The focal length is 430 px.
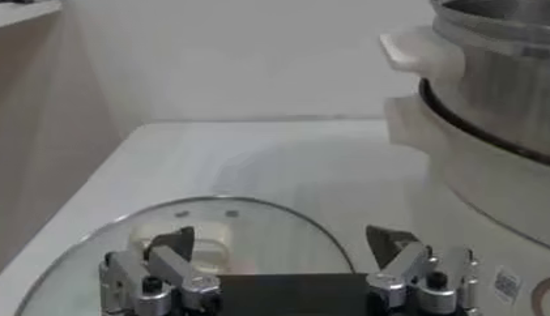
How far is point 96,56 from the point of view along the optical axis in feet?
2.23

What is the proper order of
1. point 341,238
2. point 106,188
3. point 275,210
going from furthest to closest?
point 106,188, point 275,210, point 341,238

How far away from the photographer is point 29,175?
79.4cm

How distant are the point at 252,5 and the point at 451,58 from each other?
1.331 ft

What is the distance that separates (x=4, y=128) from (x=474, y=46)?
785mm

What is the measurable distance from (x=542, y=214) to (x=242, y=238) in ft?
0.84

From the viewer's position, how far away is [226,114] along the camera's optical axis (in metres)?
0.70

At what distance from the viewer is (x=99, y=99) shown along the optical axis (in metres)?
0.71

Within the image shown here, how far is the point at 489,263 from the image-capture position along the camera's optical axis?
30.6 cm

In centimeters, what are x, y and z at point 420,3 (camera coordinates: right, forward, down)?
(20.3, 59.5, -21.7)

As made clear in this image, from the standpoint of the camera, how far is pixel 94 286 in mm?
380

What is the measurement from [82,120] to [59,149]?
3.18 inches

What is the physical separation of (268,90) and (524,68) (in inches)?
18.57

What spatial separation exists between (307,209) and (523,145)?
0.25 meters

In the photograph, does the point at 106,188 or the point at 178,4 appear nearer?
the point at 106,188

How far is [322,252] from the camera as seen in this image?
403 mm

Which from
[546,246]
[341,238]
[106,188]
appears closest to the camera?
[546,246]

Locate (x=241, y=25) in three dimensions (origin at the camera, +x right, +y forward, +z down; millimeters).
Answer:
(-52, 636, -200)

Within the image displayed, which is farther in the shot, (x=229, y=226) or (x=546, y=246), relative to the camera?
(x=229, y=226)

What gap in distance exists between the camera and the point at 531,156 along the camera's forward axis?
248 mm

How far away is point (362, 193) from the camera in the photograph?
496 mm

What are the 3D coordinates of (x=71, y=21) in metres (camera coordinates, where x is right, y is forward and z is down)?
(-0.325, 0.657, -0.217)

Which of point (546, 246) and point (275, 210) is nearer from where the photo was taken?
point (546, 246)
